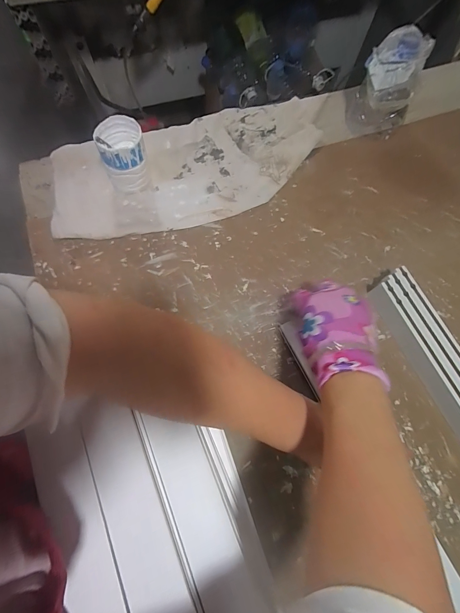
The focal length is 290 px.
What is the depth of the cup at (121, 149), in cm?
43.7
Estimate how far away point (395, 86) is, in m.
0.442
